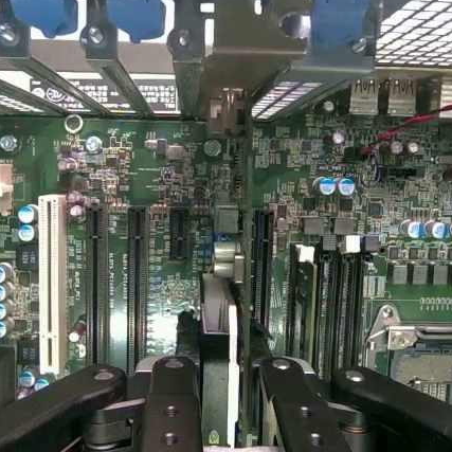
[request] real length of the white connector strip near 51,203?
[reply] 8.6 cm
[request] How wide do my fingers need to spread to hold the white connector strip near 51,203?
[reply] 1.3 cm
